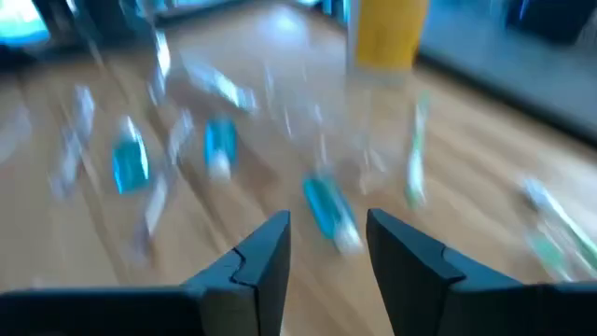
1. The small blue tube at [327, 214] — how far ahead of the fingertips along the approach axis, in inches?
6.4
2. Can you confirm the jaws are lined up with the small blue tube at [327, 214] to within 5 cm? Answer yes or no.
No.
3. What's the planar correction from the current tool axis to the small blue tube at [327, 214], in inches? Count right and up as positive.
0.5, -3.6
